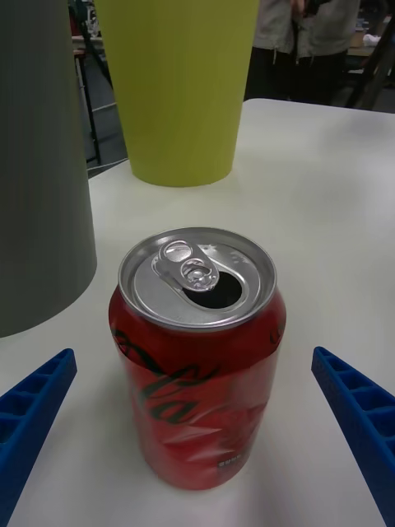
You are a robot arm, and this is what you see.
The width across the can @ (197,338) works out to fifty-nine millimetres.
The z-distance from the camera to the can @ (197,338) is one hundred one millimetres.
